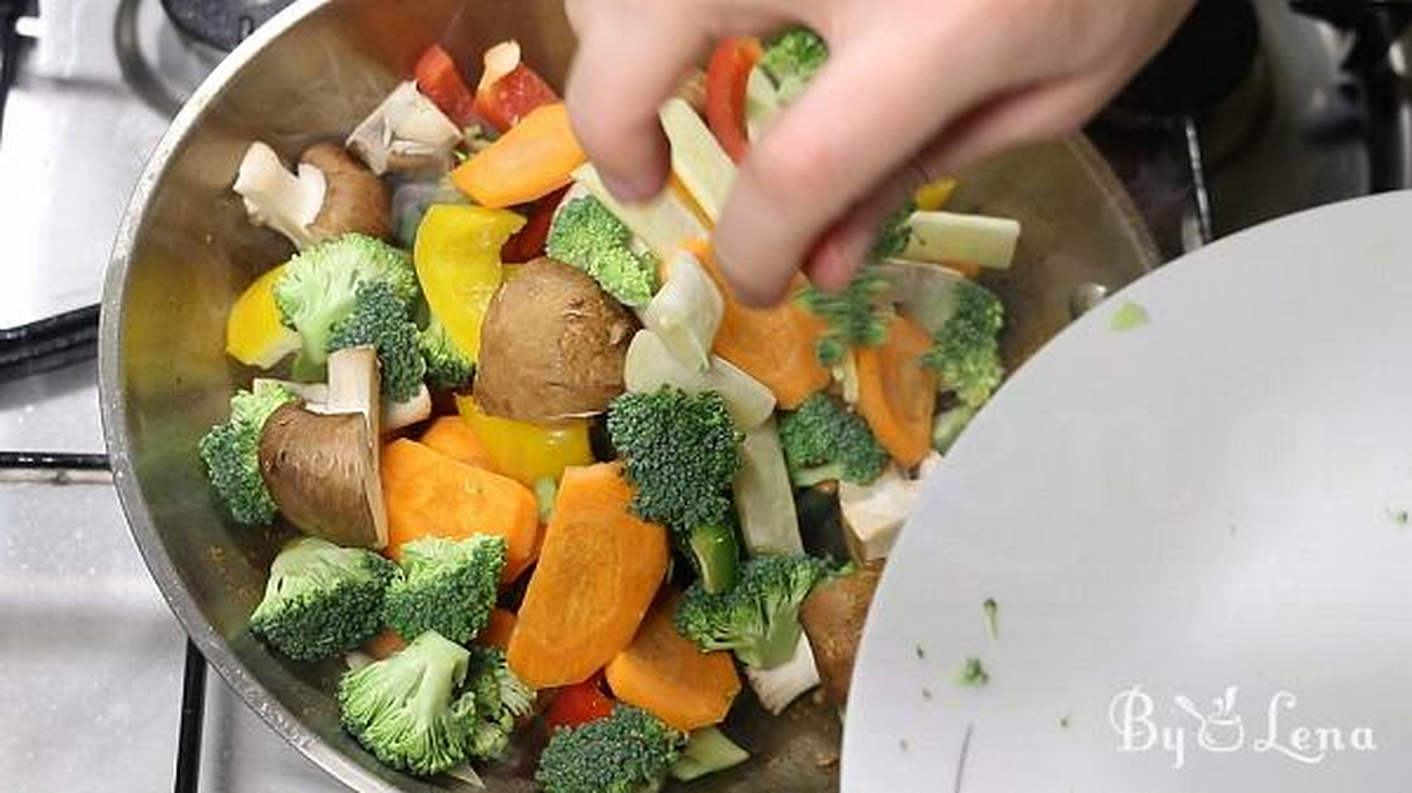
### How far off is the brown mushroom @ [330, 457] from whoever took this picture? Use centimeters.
61.3 cm

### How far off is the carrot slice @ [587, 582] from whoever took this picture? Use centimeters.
62.8 cm

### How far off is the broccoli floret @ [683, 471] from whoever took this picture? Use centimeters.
61.9 cm

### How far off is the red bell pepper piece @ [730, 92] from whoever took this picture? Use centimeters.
59.4 cm

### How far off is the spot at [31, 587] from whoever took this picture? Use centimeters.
67.5 cm

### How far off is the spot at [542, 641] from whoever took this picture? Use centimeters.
62.6 cm

